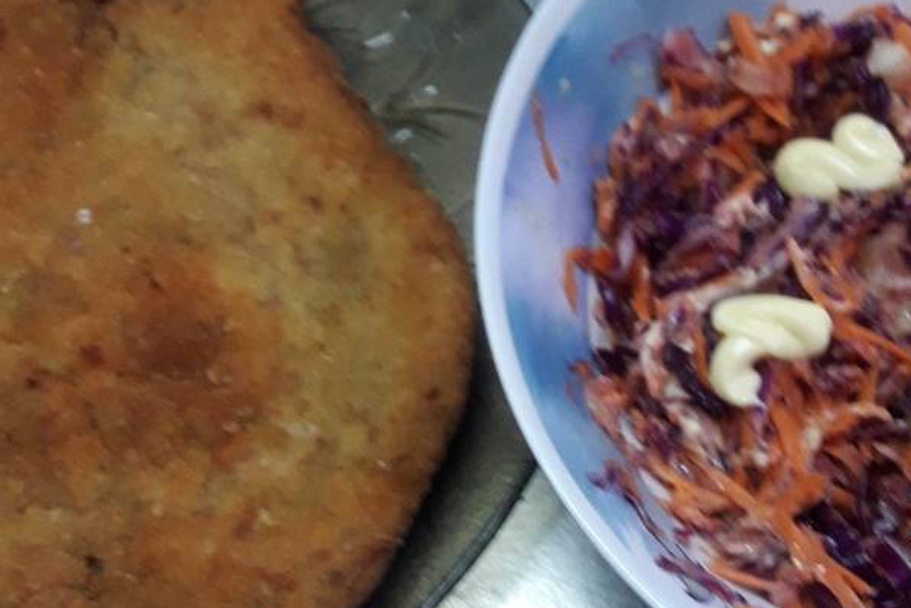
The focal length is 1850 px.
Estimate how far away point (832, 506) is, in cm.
47.1
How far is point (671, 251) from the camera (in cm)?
49.6
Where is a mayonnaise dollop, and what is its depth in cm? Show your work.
Position in the image: (841, 161)
Endpoints: (775, 173), (901, 149)
Apparent size = √((901 − 775)² + (173 − 149)²) = 128 px
Actual size ≈ 3.4 cm
Distance = focal length × actual size / apparent size = 1850 × 3.4 / 128 = 49.1 cm
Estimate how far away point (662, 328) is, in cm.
48.0
